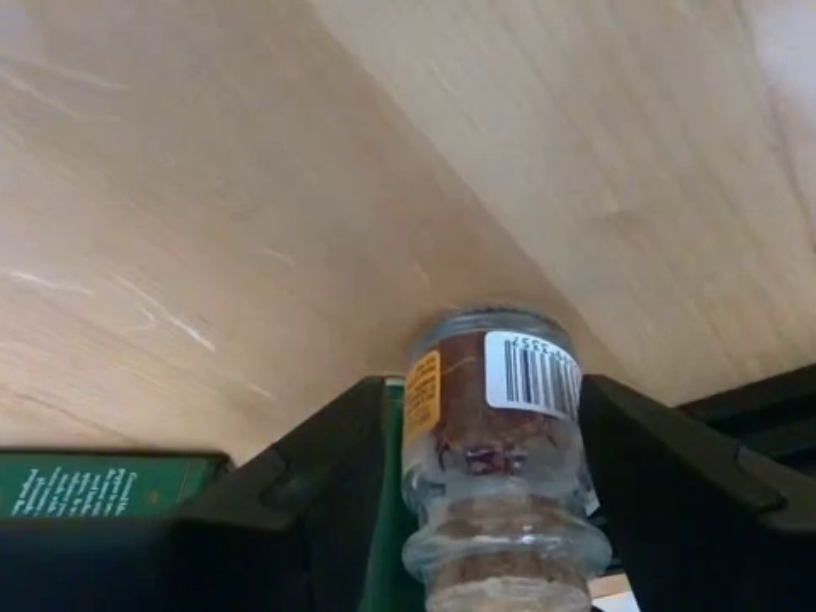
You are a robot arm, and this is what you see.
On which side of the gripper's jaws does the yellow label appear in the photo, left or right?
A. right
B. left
B

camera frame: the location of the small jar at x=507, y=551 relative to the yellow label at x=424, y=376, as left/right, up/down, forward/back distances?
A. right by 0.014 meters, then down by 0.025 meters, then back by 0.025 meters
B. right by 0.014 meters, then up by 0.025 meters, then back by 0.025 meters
A

